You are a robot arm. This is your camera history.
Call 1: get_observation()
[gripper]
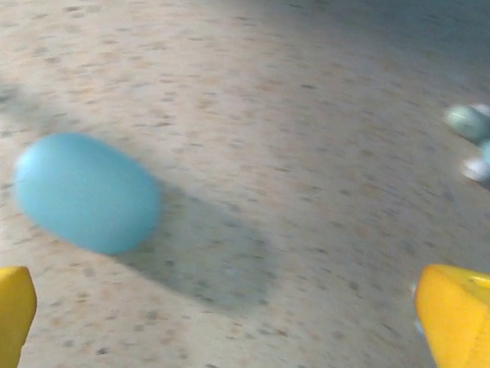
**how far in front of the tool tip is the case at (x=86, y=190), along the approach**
Approximately 0.055m.

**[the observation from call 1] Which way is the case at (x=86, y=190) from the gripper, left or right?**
Left.

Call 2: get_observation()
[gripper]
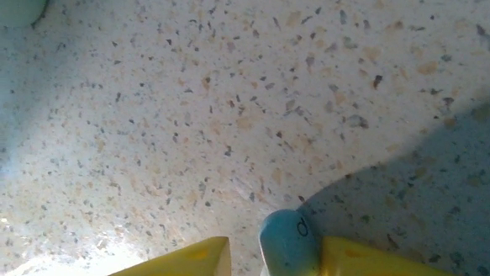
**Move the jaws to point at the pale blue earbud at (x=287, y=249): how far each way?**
Right 0.003m, then up 0.003m.

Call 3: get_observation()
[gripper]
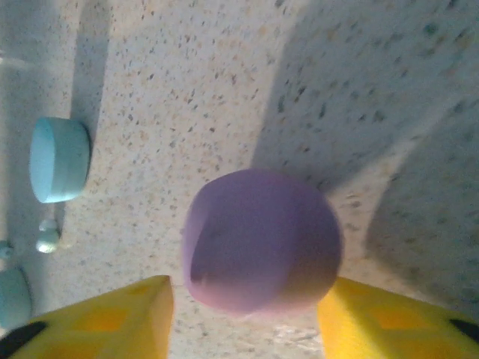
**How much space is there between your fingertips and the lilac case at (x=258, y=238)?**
Approximately 0.026m.

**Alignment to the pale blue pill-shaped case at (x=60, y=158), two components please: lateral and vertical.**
Left 0.114m, then up 0.005m.

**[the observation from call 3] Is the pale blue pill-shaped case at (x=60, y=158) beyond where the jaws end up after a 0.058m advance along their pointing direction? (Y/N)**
Y.

